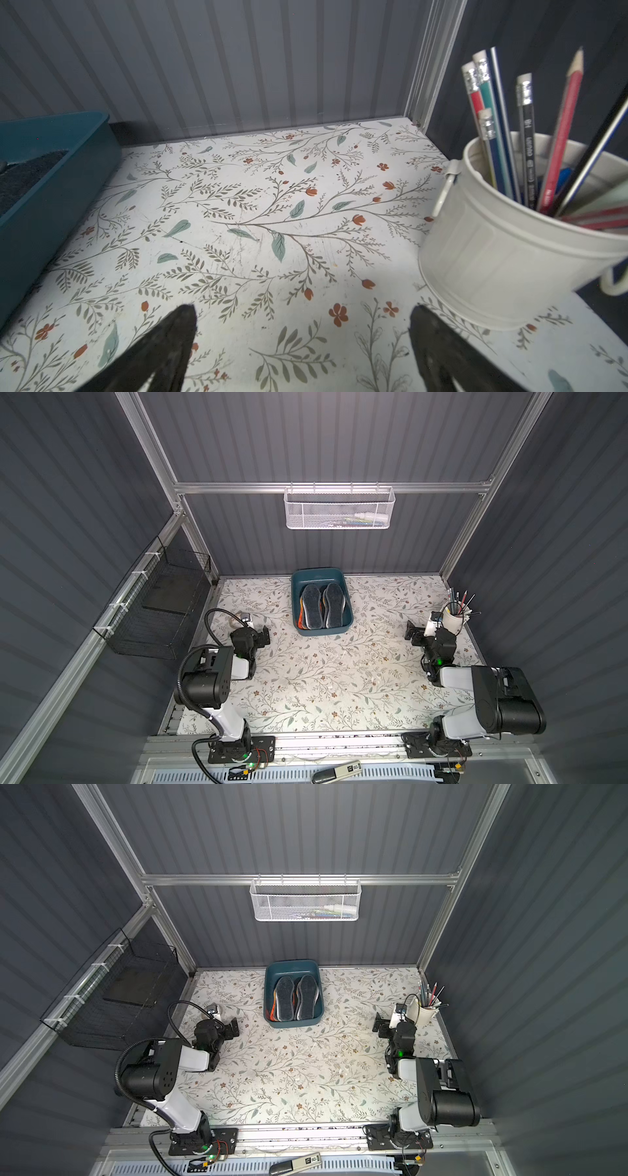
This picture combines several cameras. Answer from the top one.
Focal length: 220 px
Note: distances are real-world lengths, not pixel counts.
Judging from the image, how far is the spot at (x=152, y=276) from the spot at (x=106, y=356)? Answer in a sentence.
The distance of the spot at (x=152, y=276) from the spot at (x=106, y=356) is about 64 mm.

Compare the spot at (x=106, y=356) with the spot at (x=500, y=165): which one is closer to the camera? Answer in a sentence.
Weighing the spot at (x=106, y=356) against the spot at (x=500, y=165) for camera distance, the nearer is the spot at (x=500, y=165).

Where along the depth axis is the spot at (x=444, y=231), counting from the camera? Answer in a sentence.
The range from the camera to the spot at (x=444, y=231) is 181 mm.

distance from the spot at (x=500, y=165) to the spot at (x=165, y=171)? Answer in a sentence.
Between the spot at (x=500, y=165) and the spot at (x=165, y=171), the distance is 406 mm.

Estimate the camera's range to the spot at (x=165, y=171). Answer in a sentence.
The depth of the spot at (x=165, y=171) is 348 mm.

